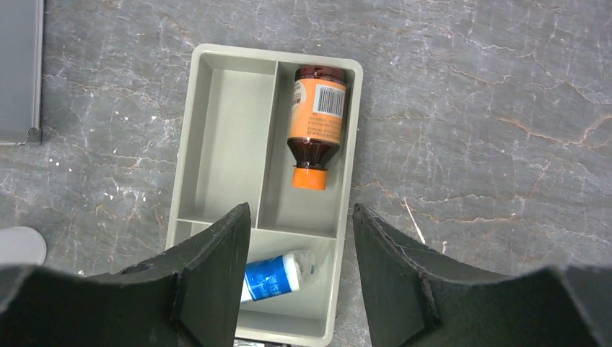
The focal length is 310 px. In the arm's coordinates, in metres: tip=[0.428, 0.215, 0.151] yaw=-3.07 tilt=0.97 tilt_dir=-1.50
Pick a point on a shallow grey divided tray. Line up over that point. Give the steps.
Shallow grey divided tray: at (234, 166)
Spot straight below the gripper: (301, 204)
Gap right in the image ≈ -0.062 m
Gap up in the image ≈ 0.035 m
Image right, in the arm's axes = (cos(yaw), sin(yaw)) = (cos(-3.07), sin(-3.07)) = (-0.997, -0.072)
Image up, in the arm's axes = (-sin(yaw), cos(yaw)) = (0.072, -0.997)
Move = gap right · image right + gap up · image up = -0.062 · (-0.997, -0.072) + 0.035 · (0.072, -0.997) = (0.064, -0.030) m
Goal = tip + move = (0.428, 0.215) + (0.064, -0.030) = (0.492, 0.185) m
Distance to move = √(0.064² + (-0.030)²) = 0.071 m
Lined up already (within 0.02 m)? 0.071 ≥ 0.02, so no
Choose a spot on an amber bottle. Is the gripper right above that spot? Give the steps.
Amber bottle: at (320, 88)
Spot straight below the gripper: (301, 204)
Gap right in the image ≈ 0.015 m
Gap up in the image ≈ 0.091 m
Image right, in the arm's axes = (cos(yaw), sin(yaw)) = (cos(-3.07), sin(-3.07)) = (-0.997, -0.072)
Image up, in the arm's axes = (-sin(yaw), cos(yaw)) = (0.072, -0.997)
Move = gap right · image right + gap up · image up = 0.015 · (-0.997, -0.072) + 0.091 · (0.072, -0.997) = (-0.008, -0.092) m
Goal = tip + move = (0.428, 0.215) + (-0.008, -0.092) = (0.420, 0.123) m
Distance to move = √((-0.008)² + (-0.092)²) = 0.092 m
Lined up (within 0.02 m)? 0.092 ≥ 0.02, so no
